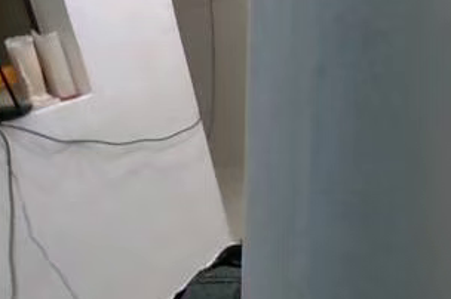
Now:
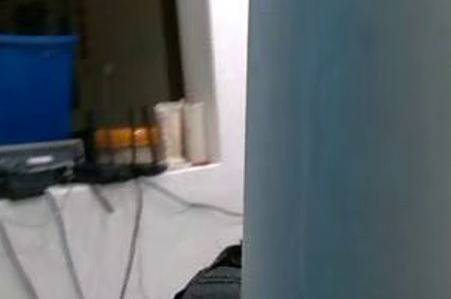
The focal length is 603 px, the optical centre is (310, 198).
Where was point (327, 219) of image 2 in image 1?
moved
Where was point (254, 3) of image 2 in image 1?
on the gripper
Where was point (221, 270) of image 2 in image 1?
on the gripper
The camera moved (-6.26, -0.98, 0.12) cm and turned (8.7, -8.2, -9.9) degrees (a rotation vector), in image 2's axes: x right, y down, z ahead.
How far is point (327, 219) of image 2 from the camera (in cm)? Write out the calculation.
Same point in image 1: it moved, so can't triangulate
Depth ≈ 6.0 cm
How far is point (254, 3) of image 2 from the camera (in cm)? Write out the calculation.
Same point in image 1: it moves with the camera, so can't triangulate
Depth ≈ 6.8 cm
